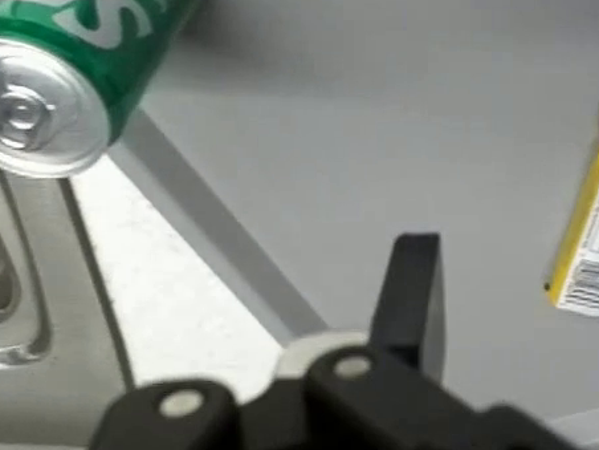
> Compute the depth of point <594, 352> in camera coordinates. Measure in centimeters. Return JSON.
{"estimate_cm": 50.9}
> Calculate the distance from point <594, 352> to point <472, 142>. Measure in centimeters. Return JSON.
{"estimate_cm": 15.5}
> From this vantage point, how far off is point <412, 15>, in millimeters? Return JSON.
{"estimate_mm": 393}
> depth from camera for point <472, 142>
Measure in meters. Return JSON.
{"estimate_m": 0.431}
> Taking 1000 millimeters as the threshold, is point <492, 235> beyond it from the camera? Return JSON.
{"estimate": false}
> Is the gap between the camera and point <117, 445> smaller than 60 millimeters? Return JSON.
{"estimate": false}
